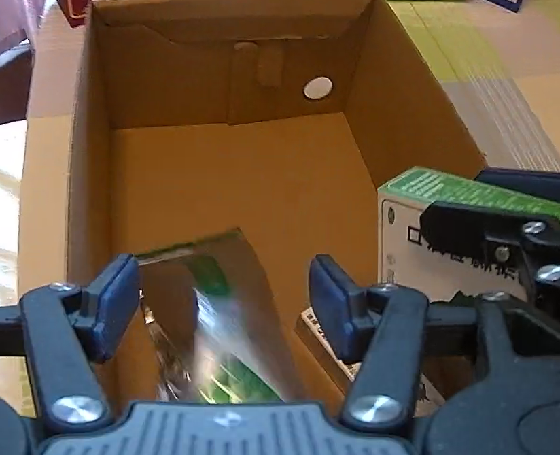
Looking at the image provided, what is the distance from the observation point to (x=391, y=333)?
0.293ft

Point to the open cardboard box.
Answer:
(291, 63)

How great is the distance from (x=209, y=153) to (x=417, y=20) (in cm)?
32.1

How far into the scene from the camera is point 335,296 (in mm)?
122

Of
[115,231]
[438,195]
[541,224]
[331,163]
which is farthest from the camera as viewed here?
[331,163]

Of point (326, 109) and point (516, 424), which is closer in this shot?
point (516, 424)

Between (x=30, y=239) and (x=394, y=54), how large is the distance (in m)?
0.291

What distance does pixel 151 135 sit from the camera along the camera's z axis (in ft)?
1.307

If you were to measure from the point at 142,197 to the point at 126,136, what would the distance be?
62 mm

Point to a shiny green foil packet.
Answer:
[230, 322]

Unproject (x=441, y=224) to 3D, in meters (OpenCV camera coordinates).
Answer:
(0.057, 0.000, 0.173)

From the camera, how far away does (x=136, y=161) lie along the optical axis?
383mm

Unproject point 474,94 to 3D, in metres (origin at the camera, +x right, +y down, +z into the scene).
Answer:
(0.203, -0.130, 0.485)

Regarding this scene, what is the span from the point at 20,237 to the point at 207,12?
0.210m

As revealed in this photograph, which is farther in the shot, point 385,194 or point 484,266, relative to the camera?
point 385,194

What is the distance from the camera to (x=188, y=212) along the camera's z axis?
1.205 feet

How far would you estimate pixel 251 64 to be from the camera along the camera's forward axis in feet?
1.200

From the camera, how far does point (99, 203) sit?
0.980ft

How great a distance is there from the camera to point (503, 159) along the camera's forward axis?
441 millimetres
